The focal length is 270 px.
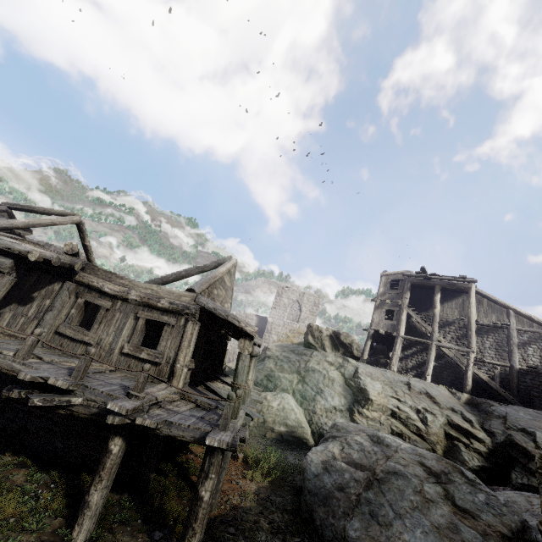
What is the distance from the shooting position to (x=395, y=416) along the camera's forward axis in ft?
49.4

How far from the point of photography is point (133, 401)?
20.2 feet

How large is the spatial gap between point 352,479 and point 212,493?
453cm

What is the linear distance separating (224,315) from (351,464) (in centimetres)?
629

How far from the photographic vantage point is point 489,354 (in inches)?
803

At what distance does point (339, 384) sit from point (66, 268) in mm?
15408

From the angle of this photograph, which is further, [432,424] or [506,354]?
[506,354]

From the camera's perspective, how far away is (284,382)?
1873 centimetres

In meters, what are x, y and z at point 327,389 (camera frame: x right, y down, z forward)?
(3.52, 7.39, 16.95)

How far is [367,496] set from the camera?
290 inches

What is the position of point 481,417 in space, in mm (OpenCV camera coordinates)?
(12188, 8461, 15695)

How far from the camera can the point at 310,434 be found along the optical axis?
14.8 m

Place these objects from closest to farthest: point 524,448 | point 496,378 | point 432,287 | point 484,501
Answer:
point 484,501, point 524,448, point 496,378, point 432,287

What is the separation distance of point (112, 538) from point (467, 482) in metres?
8.18

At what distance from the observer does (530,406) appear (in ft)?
59.6

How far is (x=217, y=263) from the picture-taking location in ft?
46.0

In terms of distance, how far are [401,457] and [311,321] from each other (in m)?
26.9

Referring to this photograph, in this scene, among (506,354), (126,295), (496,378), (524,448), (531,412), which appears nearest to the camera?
(126,295)

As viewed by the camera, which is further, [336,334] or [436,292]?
[436,292]

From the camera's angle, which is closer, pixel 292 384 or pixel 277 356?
pixel 292 384

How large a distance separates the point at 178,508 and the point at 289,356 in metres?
14.2

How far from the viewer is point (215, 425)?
632 cm

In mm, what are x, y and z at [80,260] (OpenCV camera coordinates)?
(-6959, -386, 9875)
